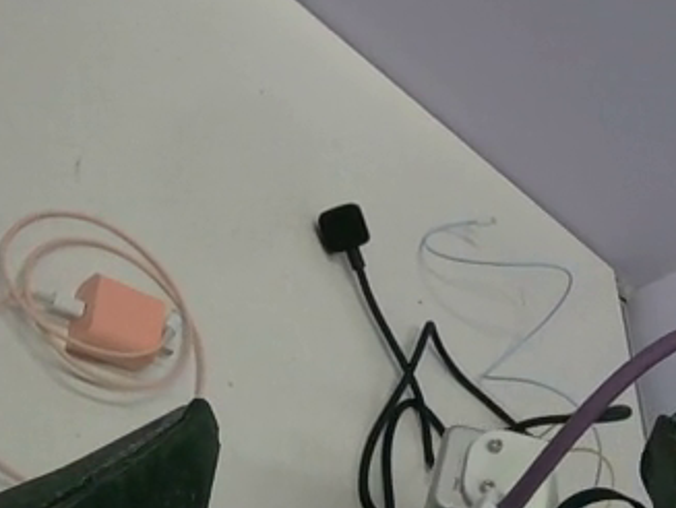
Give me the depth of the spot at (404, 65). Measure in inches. 33.8
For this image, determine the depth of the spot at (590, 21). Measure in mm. 795
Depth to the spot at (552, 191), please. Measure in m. 0.997
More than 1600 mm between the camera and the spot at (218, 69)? no
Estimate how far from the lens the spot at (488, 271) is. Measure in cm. 84.3
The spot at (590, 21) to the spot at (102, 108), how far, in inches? 18.9
